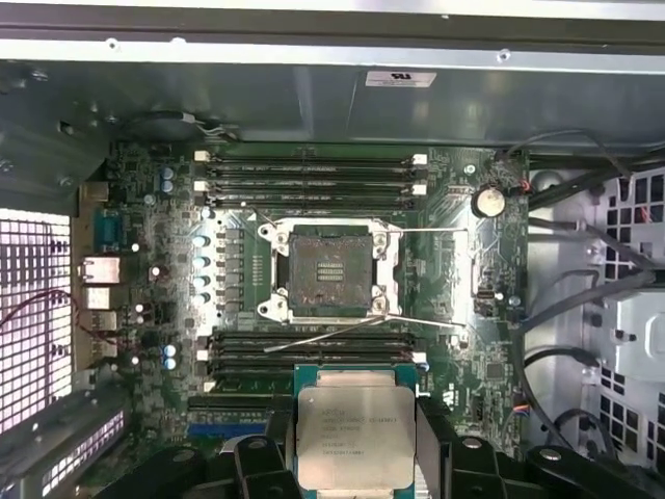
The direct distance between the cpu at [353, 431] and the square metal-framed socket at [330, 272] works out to 15.3 centimeters.
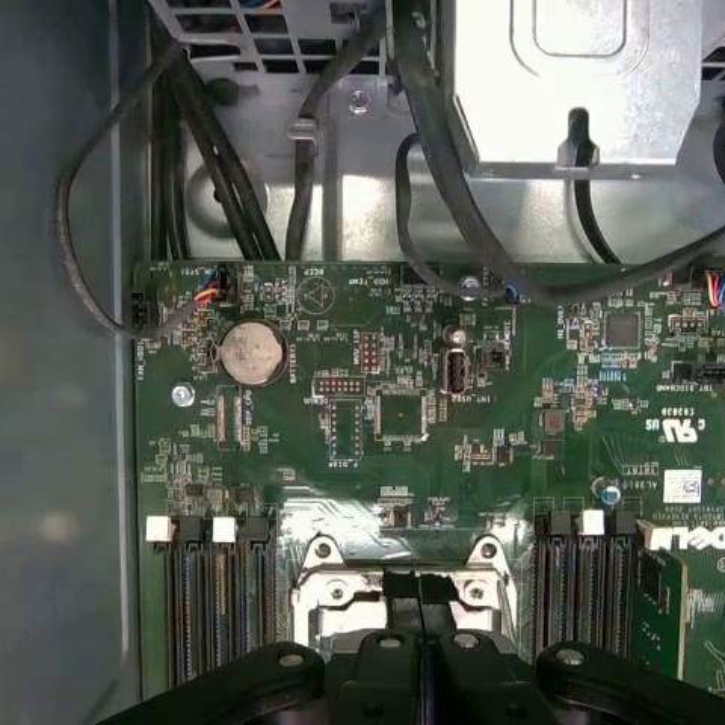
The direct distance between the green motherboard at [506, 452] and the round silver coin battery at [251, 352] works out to 9.1 centimeters.
